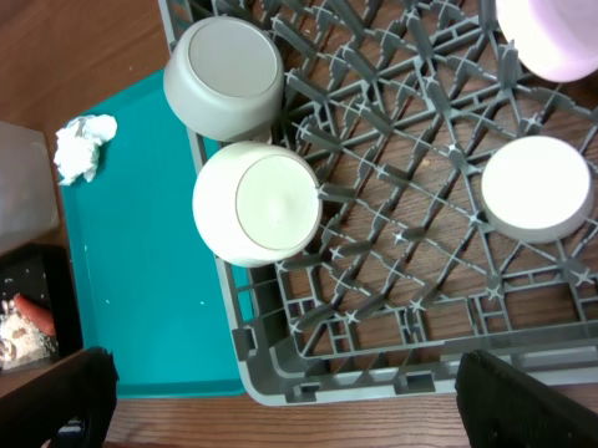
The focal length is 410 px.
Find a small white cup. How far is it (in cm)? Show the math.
Position in the image: (257, 204)
Opposite edges: (193, 204), (320, 204)
Size in the image = 320 - 193 = 127 px
Physical size ≈ 11.0 cm
Depth = focal length · physical size / size in the image = 410 · 11.0 / 127 = 35.5 cm
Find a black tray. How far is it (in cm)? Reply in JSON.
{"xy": [30, 273], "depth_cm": 67.3}
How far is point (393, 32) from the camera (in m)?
0.375
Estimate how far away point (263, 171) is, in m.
0.336
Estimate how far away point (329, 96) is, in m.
0.408
